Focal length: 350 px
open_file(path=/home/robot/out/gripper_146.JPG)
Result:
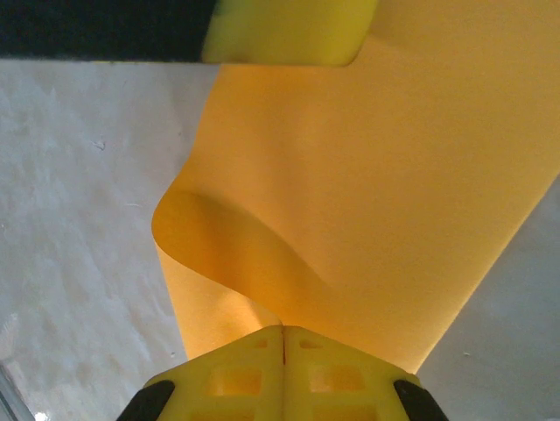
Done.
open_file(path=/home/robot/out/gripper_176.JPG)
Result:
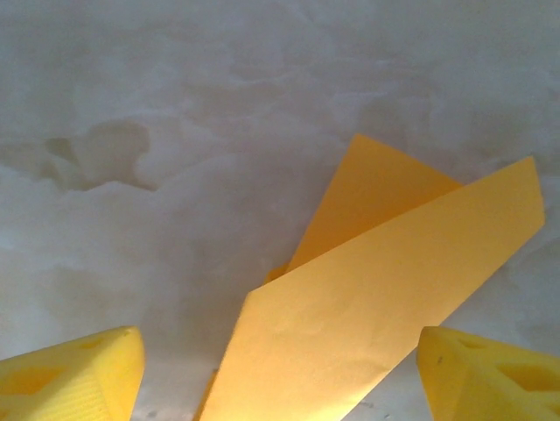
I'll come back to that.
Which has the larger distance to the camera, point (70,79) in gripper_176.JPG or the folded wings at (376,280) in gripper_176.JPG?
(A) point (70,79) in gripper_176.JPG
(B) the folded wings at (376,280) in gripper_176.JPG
A
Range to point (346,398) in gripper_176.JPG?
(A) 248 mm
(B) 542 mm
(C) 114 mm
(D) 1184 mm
C
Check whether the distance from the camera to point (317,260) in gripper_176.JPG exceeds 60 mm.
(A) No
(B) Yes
B
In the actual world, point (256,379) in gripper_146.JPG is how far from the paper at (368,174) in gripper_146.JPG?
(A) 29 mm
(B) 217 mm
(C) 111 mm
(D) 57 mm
D
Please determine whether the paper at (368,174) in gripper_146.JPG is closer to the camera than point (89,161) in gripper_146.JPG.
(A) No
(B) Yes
B
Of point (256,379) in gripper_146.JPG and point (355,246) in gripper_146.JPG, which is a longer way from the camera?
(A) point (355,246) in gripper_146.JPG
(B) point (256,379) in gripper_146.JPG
A
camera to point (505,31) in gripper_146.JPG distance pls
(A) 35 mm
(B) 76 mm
B
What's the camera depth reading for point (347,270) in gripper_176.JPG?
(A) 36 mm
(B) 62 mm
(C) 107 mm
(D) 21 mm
C
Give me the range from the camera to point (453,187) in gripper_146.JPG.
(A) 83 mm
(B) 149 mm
A
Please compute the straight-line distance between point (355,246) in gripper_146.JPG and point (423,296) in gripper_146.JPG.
21 mm
